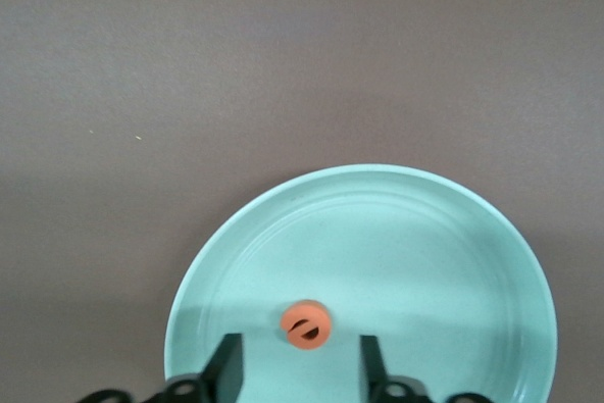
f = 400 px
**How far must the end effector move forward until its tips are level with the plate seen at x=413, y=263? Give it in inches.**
2 in

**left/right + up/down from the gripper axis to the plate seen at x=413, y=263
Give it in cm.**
Right: 6 cm, then up: 3 cm

